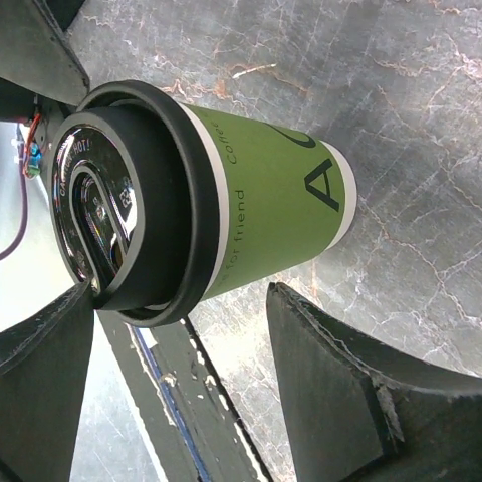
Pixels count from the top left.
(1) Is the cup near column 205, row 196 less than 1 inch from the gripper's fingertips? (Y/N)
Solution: N
